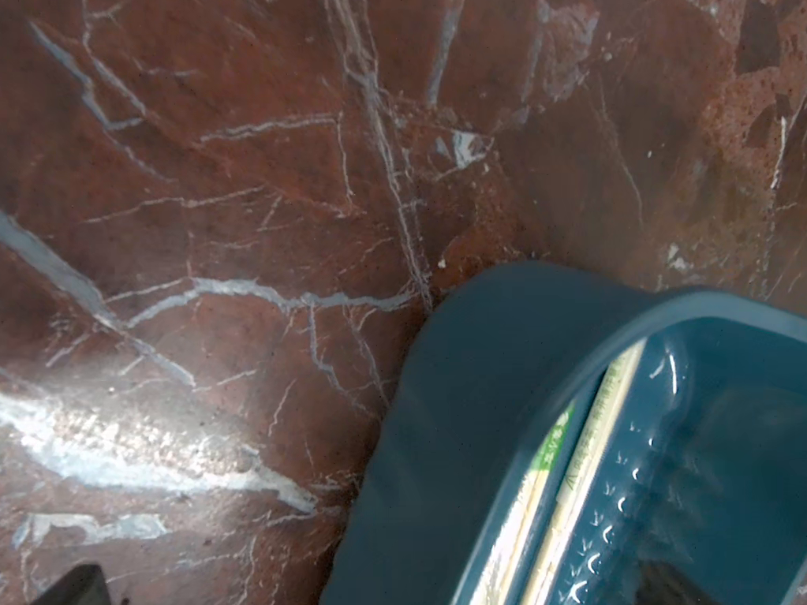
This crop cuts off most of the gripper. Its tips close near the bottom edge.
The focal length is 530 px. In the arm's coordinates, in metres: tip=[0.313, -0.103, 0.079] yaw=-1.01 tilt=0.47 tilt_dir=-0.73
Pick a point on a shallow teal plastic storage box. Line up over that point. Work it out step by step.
Shallow teal plastic storage box: pixel (433, 478)
Spot straight below the gripper: (265, 402)
Offset right in the picture ≈ 0.034 m
Offset up in the picture ≈ -0.010 m
Picture right, in the arm's axes = (cos(yaw), sin(yaw)) = (cos(-1.01), sin(-1.01)) = (0.532, -0.847)
Picture up, in the arm's axes = (-sin(yaw), cos(yaw)) = (0.847, 0.532)
Move = offset right · picture right + offset up · picture up = 0.034 · (0.532, -0.847) + (-0.010) · (0.847, 0.532) = (0.010, -0.034) m
New position = tip + move = (0.313, -0.103) + (0.010, -0.034) = (0.323, -0.137) m
Distance to move = √(0.010² + (-0.034)²) = 0.035 m
Lined up before moving (within 0.02 m)? 0.035 ≥ 0.02, so no
